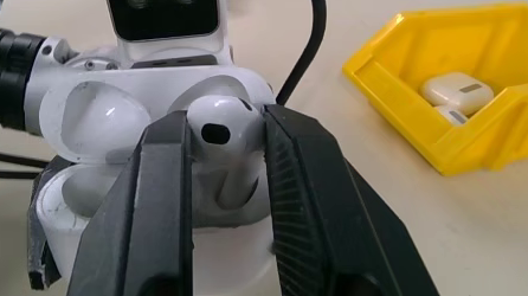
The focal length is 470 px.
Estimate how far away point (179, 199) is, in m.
0.066
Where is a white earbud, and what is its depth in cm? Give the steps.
Pixel: (226, 124)
Opposite edges: (225, 96), (225, 165)
Span in the image = 165 - 96 = 69 px
Real span ≈ 1.4 cm
Distance from the camera = focal length × real span / span in the image = 470 × 1.4 / 69 = 9.5 cm
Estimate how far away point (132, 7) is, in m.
0.165
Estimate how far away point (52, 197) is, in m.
0.105
